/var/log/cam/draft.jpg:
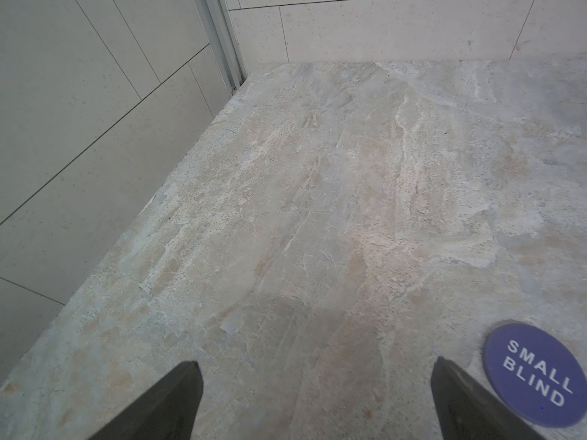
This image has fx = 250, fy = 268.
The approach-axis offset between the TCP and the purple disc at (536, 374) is twenty-three millimetres.
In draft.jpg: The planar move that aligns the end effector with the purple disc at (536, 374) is one hundred sixteen millimetres to the right and thirty-seven millimetres down.
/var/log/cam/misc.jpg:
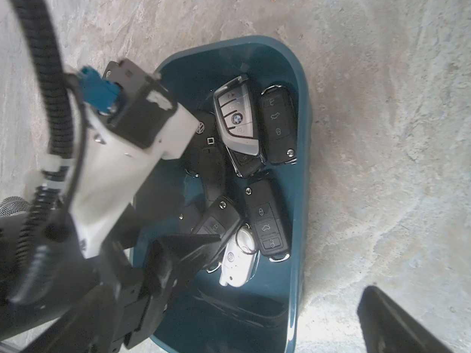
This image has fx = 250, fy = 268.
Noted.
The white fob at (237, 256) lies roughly one hundred sixty millimetres from the fingertips.
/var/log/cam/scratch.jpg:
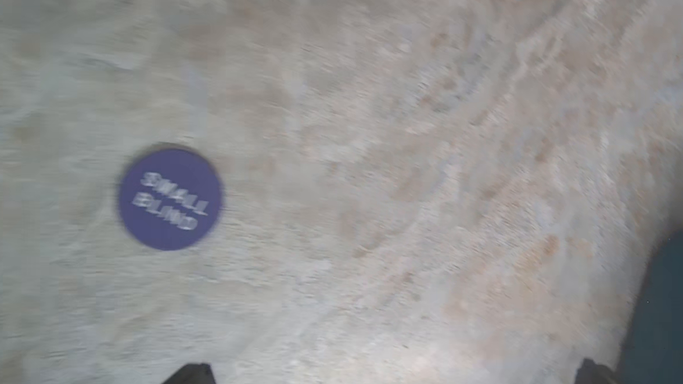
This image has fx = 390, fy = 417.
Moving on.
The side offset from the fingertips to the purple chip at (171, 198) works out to one hundred eleven millimetres to the left.
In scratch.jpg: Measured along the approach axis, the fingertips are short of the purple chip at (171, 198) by ninety-nine millimetres.
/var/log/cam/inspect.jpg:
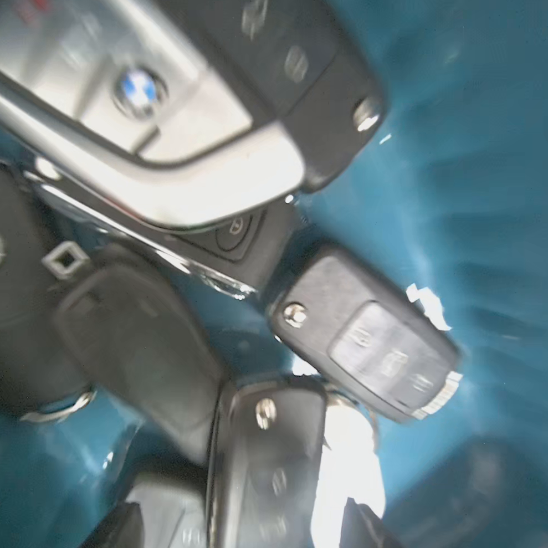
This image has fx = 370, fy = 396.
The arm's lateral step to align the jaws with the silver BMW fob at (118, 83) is twenty-six millimetres to the left.
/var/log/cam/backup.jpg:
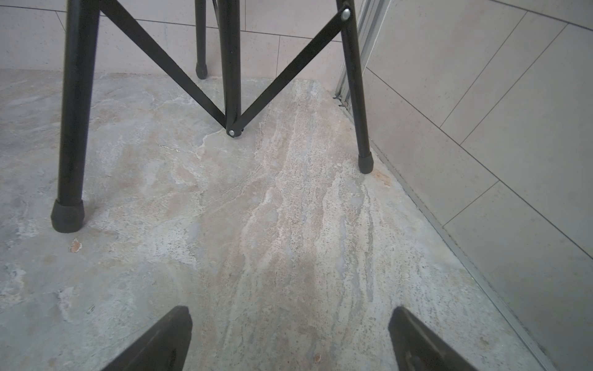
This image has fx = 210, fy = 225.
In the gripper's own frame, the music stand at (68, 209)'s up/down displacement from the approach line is nine millimetres up.
